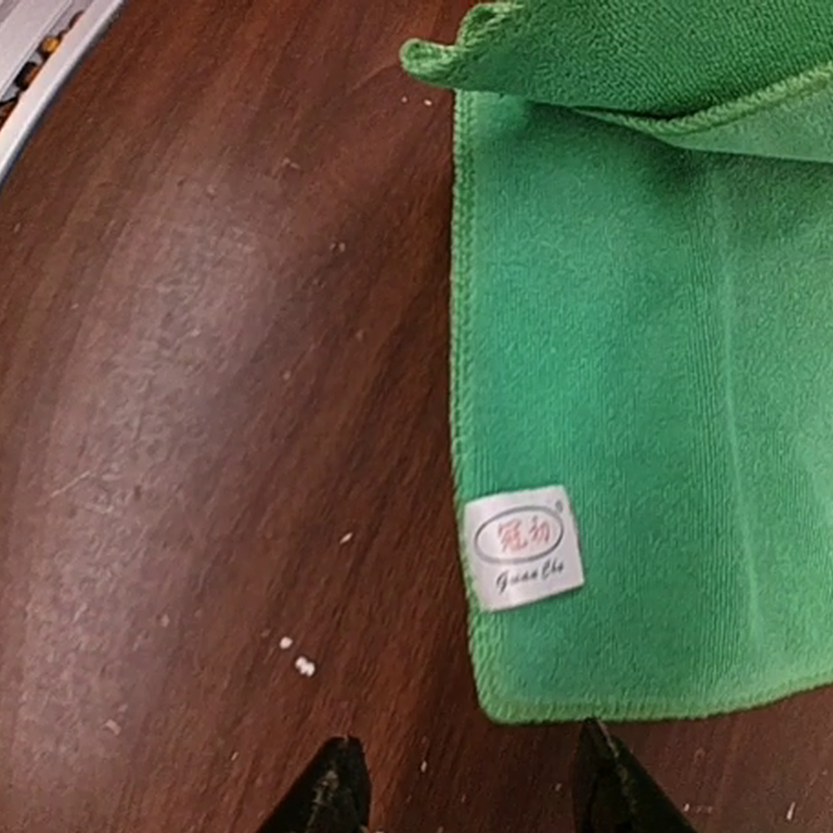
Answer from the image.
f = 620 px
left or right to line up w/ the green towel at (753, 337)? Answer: right
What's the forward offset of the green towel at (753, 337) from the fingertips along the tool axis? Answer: 10.5 centimeters
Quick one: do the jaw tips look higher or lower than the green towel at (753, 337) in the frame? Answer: lower
